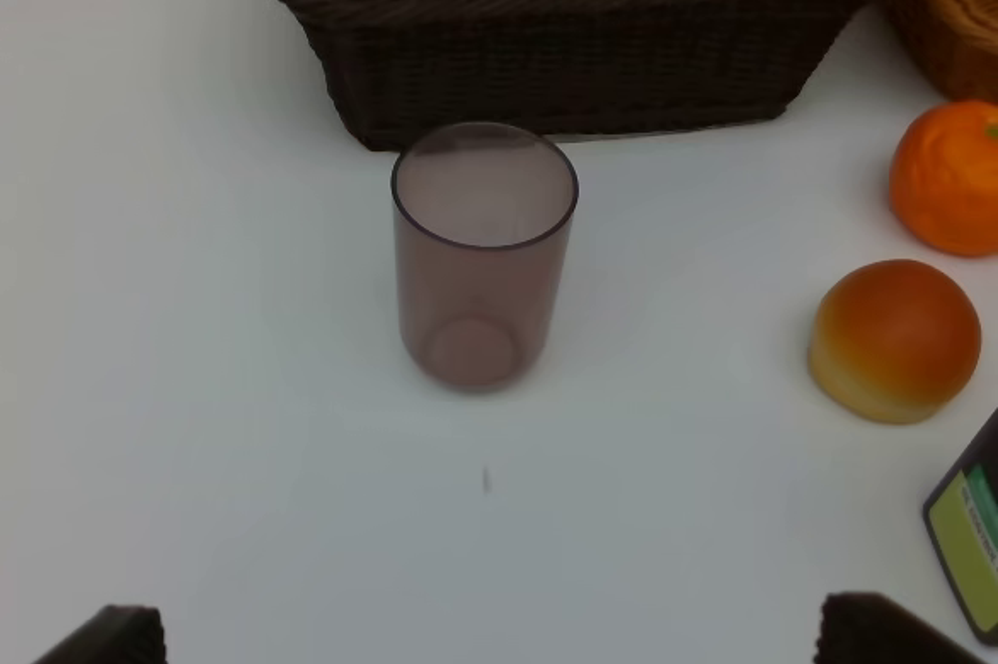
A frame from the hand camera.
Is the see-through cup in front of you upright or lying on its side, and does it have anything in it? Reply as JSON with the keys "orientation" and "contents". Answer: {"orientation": "upright", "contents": "empty"}
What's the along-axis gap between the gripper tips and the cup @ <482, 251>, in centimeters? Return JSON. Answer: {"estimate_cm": 23.8}
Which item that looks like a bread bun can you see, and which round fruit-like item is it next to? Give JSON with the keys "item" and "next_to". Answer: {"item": "round golden-brown bun", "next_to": "orange"}
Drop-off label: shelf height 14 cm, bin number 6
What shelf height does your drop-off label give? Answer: 14 cm
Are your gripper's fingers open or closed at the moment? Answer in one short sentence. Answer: Your gripper is open, with its two fingers wide apart.
